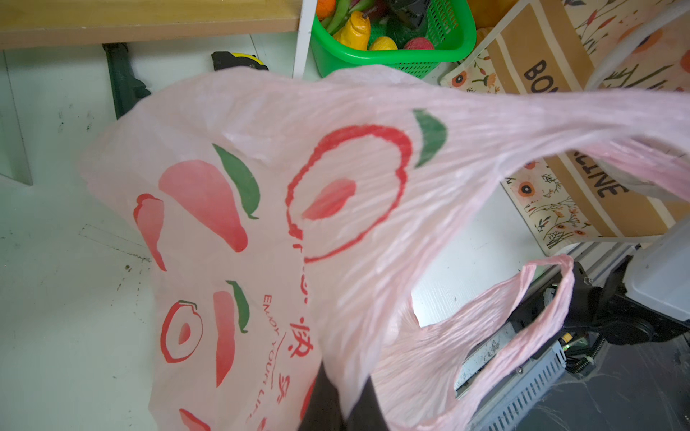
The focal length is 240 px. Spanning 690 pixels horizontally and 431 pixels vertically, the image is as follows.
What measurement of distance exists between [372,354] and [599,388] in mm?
582

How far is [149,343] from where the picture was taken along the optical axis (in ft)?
0.83

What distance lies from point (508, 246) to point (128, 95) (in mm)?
579

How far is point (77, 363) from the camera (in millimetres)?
233

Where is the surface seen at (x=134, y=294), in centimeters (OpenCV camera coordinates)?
(-22.5, 7.9, 25.7)

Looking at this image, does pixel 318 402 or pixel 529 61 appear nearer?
pixel 318 402

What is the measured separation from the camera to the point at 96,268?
0.25m

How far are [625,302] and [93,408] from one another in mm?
586

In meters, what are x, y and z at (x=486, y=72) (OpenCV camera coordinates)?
(0.230, -0.217, 0.389)

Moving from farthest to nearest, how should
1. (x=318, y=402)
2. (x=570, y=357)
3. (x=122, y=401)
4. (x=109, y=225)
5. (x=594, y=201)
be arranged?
(x=570, y=357) > (x=594, y=201) > (x=109, y=225) > (x=122, y=401) > (x=318, y=402)

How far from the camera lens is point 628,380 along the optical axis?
425 mm

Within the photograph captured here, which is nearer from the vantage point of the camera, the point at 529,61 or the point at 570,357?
the point at 529,61

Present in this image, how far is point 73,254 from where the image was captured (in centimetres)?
25.0

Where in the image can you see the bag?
(261, 187)

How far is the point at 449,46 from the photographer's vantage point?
38.8 centimetres

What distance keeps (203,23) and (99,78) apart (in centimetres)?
23.3

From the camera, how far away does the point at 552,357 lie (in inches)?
15.34

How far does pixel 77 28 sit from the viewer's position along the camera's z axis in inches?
5.83
